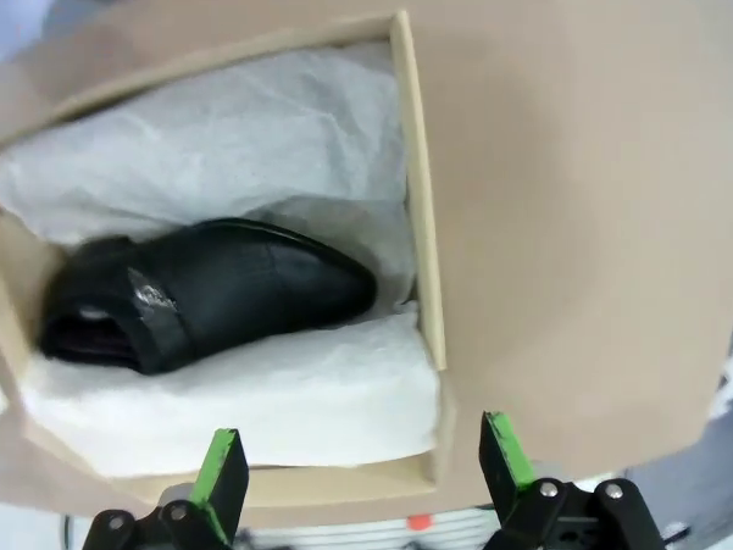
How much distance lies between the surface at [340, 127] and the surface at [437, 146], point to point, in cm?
around 5.0 centimetres

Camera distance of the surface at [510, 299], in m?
around 0.250 metres

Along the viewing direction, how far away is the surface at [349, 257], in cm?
around 24.3 centimetres

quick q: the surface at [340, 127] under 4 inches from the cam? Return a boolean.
false

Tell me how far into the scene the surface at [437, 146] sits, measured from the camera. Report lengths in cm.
around 22.0 centimetres

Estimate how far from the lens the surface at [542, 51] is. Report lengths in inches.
around 7.8 inches

